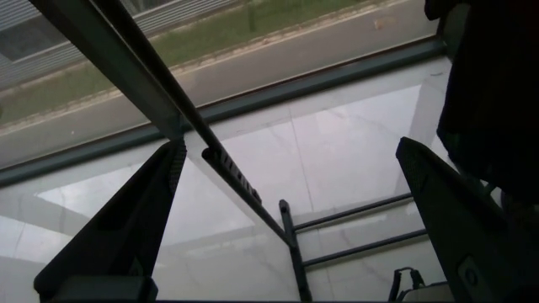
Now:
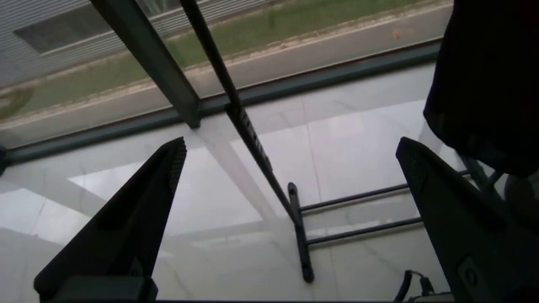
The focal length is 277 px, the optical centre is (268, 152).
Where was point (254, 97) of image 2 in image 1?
[239, 107]
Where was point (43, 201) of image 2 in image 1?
[20, 229]
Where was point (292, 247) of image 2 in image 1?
[287, 268]
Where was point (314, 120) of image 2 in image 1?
[304, 130]
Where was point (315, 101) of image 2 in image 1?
[304, 109]
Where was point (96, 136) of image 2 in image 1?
[74, 156]
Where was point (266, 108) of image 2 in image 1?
[253, 118]
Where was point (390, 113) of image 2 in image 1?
[381, 119]
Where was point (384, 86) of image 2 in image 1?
[374, 91]
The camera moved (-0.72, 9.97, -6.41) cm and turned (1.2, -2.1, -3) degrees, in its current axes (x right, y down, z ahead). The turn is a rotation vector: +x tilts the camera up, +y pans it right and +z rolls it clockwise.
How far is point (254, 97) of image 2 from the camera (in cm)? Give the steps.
In image 1: (239, 107)
Lens distortion: small
Corrected for the turn = (239, 107) rotated by (-1.2, 2.1, 3) degrees = (252, 112)
Disparity in y = 112 - 97 = 15 px
Pixels from centre = 112 - 152 = -40 px
Depth = (focal length × move down - pixels from centre × move ahead) / disparity = (277 × 9.97 - (-40) × (-6.41)) / 15 = (2761.69 - 256.4) / 15 = 2505.29 / 15 = 167.0 cm
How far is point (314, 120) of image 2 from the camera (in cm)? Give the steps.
In image 1: (304, 130)
Lens distortion: small
Corrected for the turn = (304, 130) rotated by (-1.2, 2.1, 3) degrees = (315, 138)
Disparity in y = 138 - 120 = 18 px
Pixels from centre = 138 - 152 = -14 px
Depth = (focal length × move down - pixels from centre × move ahead) / disparity = (277 × 9.97 - (-14) × (-6.41)) / 18 = (2761.69 - 89.74) / 18 = 2671.95 / 18 = 148.4 cm
